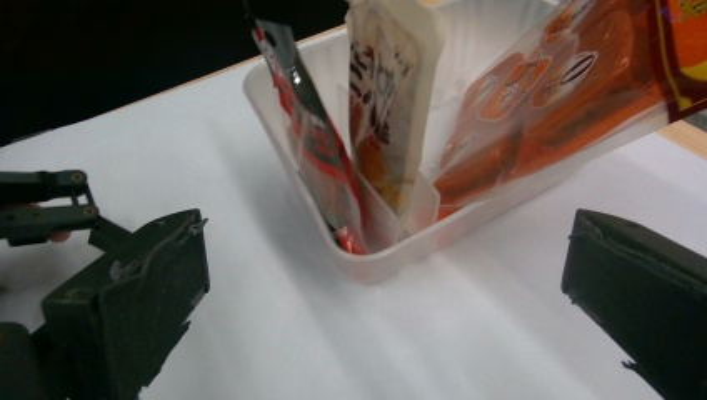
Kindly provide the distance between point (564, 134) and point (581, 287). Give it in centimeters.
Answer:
It's about 12 cm.
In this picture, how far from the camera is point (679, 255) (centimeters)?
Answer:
It's 7 cm away.
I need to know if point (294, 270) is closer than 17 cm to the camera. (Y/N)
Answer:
N
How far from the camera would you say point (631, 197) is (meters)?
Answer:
I'd estimate 0.26 m.
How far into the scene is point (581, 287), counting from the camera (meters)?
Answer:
Roughly 0.08 m from the viewpoint.
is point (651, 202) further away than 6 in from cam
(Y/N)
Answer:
Y
